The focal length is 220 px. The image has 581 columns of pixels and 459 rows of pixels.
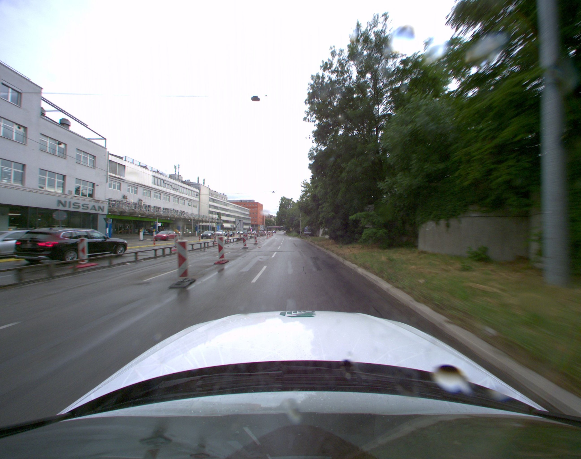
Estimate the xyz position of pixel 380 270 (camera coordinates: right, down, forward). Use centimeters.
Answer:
(272, 134, 693)

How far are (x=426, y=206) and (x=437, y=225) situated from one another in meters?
0.97

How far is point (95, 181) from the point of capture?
31.1 metres

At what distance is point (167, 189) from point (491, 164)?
73.8m

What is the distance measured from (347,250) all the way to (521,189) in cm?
850

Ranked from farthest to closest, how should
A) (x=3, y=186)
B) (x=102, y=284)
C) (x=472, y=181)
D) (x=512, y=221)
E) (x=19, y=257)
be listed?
(x=3, y=186), (x=19, y=257), (x=472, y=181), (x=512, y=221), (x=102, y=284)

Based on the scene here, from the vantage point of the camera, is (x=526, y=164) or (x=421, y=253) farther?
(x=421, y=253)

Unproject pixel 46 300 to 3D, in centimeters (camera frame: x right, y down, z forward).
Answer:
(-576, 165, 503)

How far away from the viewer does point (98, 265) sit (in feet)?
32.5

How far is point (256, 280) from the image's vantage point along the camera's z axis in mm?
6723

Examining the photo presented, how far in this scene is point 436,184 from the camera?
8957 mm

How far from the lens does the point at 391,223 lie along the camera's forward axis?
12025mm

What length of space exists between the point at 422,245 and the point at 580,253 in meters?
5.30

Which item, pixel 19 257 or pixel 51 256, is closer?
pixel 19 257

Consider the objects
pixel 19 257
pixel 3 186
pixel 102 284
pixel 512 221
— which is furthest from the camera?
pixel 3 186

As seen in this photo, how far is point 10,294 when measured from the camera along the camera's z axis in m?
5.45

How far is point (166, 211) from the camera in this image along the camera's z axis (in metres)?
55.8

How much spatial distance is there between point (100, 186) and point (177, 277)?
122 ft

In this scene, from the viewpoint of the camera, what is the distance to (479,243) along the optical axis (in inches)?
297

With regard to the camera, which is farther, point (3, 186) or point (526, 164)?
point (3, 186)

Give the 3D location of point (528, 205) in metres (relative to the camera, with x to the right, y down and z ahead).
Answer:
(5.78, -0.55, 5.36)

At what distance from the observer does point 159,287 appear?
6.04 meters

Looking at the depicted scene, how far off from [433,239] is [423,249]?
718 mm
